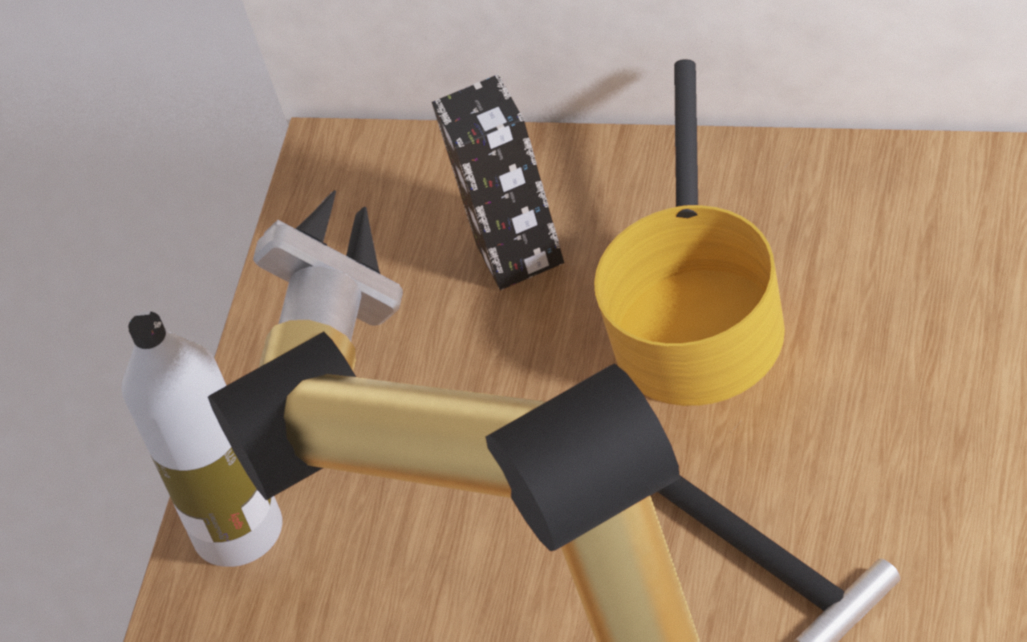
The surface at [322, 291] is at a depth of 8 feet.
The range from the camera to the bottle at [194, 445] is 9 feet.
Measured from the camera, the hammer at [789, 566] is 9 feet away.
